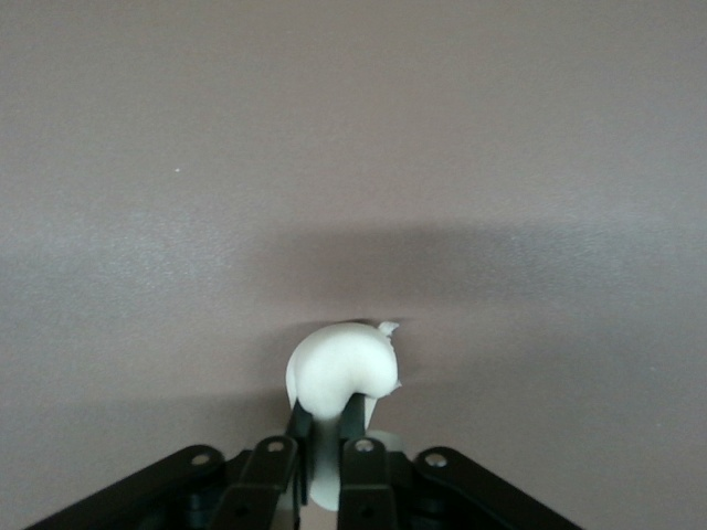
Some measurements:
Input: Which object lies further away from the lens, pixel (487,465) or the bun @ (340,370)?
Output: pixel (487,465)
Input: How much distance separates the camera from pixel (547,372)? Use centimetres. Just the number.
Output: 18.1
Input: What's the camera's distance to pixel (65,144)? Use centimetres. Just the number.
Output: 16.4
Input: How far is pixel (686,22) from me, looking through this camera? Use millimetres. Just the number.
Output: 183
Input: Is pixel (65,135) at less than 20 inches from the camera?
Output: yes
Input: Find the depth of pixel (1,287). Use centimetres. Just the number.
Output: 16.3
